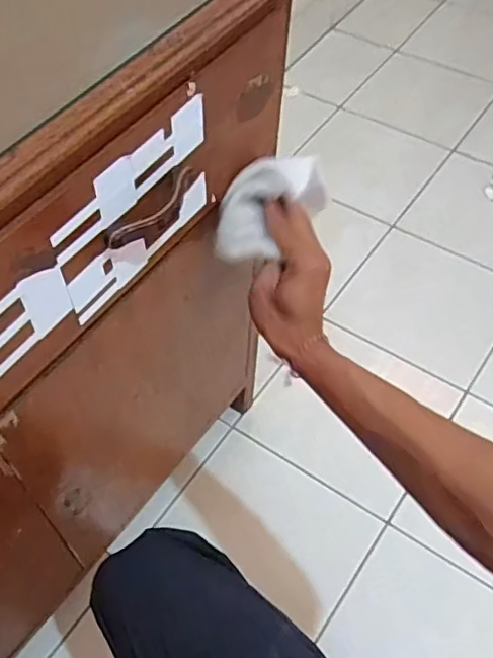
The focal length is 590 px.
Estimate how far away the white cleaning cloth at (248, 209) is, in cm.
56.0
